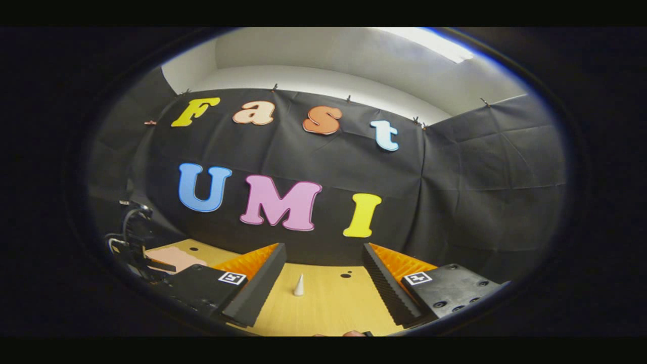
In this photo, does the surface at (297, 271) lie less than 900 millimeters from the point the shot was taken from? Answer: Yes
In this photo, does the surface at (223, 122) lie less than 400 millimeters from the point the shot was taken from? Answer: No
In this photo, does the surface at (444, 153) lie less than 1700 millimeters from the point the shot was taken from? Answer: Yes
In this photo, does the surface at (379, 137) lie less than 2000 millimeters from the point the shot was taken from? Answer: Yes
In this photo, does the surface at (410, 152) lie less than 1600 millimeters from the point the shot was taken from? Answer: Yes
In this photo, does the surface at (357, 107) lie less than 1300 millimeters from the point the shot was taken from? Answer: Yes
